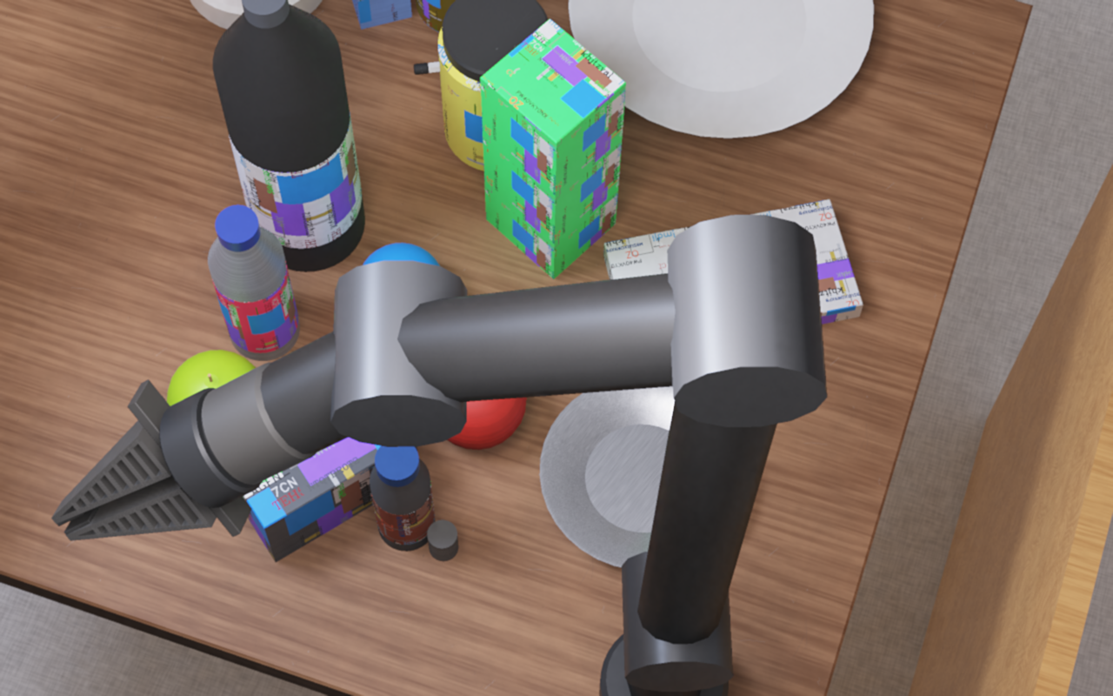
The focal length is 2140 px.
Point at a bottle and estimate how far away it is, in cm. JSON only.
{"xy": [402, 498], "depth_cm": 147.2}
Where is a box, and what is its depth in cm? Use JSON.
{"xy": [551, 147], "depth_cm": 147.7}
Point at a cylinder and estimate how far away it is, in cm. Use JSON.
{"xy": [443, 540], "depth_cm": 153.5}
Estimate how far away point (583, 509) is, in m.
1.567
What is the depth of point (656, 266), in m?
1.636
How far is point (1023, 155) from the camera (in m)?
2.642
